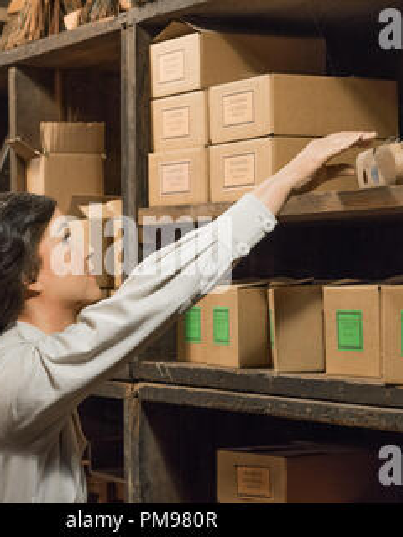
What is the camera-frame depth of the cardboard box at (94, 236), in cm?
299.2
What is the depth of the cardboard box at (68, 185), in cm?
327.9
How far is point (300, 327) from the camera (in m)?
2.53
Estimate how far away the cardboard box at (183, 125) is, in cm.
272.1
